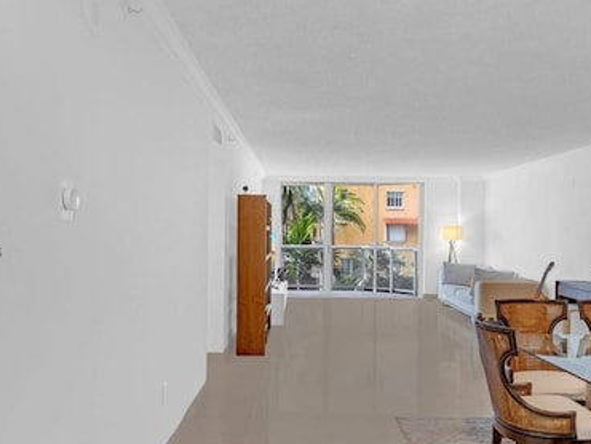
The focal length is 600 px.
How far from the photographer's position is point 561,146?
7.73m

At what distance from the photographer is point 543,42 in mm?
3634

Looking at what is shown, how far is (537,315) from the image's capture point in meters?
4.23

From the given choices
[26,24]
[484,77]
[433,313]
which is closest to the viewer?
[26,24]

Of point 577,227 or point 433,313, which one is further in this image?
point 433,313

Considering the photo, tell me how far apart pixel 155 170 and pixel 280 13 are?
1.08m

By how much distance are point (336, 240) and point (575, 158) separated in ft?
17.3

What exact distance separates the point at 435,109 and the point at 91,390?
4211mm

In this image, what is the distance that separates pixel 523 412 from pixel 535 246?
7.16 m

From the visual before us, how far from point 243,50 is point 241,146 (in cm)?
399

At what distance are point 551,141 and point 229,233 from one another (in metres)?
4.11

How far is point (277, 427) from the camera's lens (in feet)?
13.8

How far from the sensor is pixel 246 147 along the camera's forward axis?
8148 millimetres

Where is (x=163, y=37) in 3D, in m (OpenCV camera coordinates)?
(-0.75, -1.05, 3.48)

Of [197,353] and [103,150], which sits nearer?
[103,150]

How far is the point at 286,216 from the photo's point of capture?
12.5 metres

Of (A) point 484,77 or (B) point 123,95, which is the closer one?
(B) point 123,95

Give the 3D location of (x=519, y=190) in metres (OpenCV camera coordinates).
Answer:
(3.87, -0.53, 10.26)

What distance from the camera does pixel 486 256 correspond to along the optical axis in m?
11.9

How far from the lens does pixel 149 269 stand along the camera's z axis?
322cm

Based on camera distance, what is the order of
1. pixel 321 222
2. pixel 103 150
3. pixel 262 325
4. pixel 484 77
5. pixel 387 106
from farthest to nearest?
pixel 321 222, pixel 262 325, pixel 387 106, pixel 484 77, pixel 103 150

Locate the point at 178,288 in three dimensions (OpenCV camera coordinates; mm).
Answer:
(-769, 438, 3922)

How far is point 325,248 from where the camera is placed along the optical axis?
12.2 m
